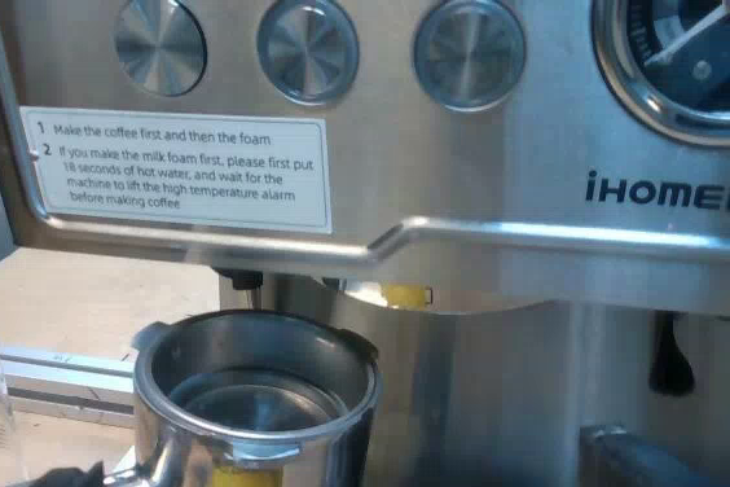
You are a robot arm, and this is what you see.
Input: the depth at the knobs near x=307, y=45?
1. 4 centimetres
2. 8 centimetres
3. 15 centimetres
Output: 3. 15 centimetres
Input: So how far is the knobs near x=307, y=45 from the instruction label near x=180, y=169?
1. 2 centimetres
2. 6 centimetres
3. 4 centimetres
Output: 3. 4 centimetres
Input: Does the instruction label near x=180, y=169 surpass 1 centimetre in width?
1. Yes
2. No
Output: 1. Yes
